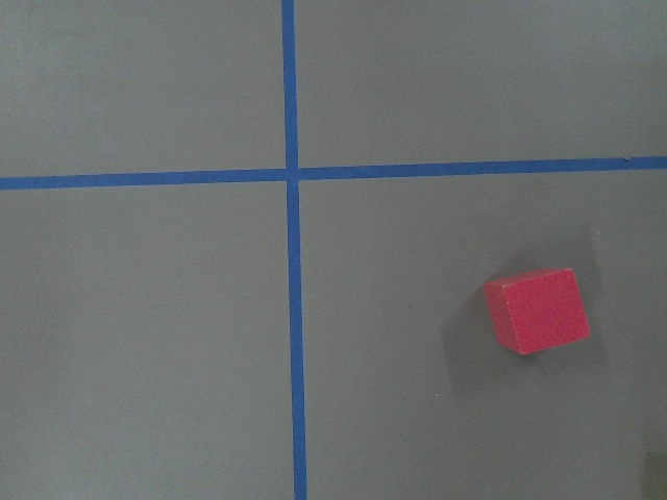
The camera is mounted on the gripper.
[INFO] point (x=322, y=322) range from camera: 38.7 centimetres
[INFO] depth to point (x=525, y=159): 38.9 centimetres
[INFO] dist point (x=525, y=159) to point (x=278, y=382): 26.7 centimetres
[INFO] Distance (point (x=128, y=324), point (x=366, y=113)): 25.7 centimetres
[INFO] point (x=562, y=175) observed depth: 38.8 centimetres
